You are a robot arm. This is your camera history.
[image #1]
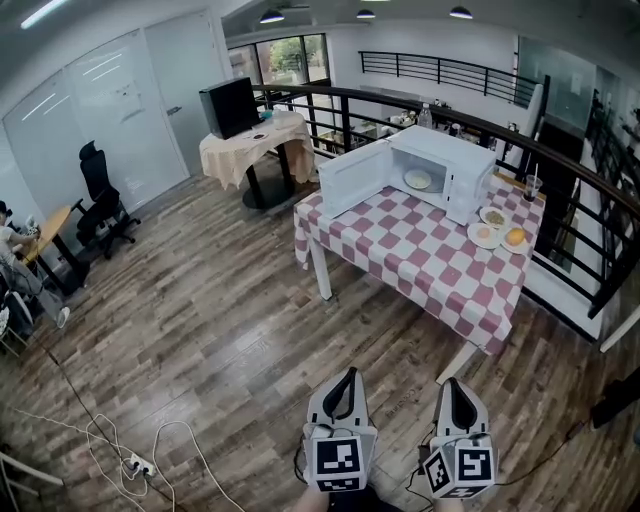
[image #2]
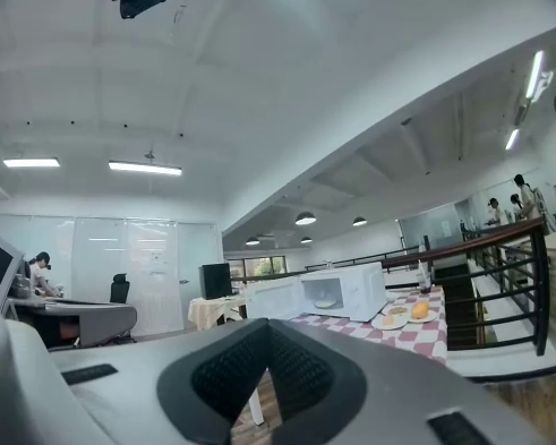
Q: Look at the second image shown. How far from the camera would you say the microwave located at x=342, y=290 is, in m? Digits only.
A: 0.8
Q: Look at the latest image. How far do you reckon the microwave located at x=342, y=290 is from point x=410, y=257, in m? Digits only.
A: 0.9
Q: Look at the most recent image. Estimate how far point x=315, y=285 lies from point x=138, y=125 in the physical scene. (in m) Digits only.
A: 3.6
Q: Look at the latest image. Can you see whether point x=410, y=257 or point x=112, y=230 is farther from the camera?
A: point x=112, y=230
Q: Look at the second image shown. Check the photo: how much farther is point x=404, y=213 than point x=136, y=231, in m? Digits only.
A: 1.3
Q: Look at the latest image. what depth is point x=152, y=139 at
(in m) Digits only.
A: 2.6
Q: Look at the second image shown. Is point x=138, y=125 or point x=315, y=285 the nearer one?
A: point x=315, y=285
